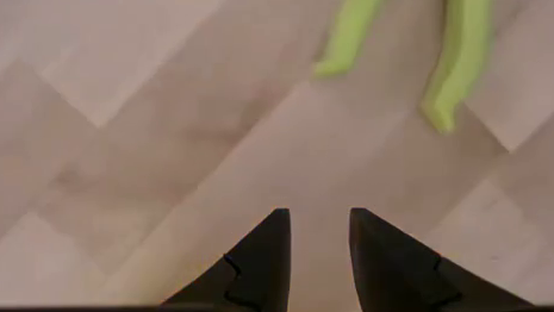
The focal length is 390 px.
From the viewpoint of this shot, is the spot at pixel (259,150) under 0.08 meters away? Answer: No
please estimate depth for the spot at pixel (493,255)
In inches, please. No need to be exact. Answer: 7 inches
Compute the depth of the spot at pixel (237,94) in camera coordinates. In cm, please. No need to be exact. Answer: 18 centimeters
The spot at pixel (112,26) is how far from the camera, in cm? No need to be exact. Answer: 18 centimeters
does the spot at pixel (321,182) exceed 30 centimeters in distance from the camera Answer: No
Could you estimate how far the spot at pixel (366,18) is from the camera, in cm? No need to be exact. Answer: 16 centimeters
